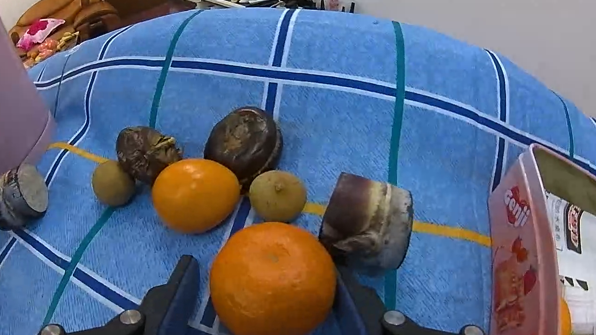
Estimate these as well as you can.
- Someone says the wrinkled dark brown fruit at [148, 152] is farther from the camera than the large orange at [273, 282]. Are they right?
a: yes b: no
- a
- If the camera faces along -z, as in OpenGL, which would have the smaller z coordinate, the larger dark brown fruit at [244, 143] or the large orange at [273, 282]?
a: the large orange b: the larger dark brown fruit
- b
- Using top-left origin pixel coordinates, which of the small brown-green round fruit at [113, 183] or the large orange at [273, 282] has the minimum vertical coordinate?
a: the large orange b: the small brown-green round fruit
- b
- A crop window is centered on the small brown-green round fruit at [113, 183]. To re-center it on the large orange at [273, 282], which way should it slide, left or right?
a: right b: left
- a
- After rotating the image 360 degrees, is the small brown-green round fruit at [113, 183] on the right or left of the large orange at [273, 282]?
a: left b: right
- a
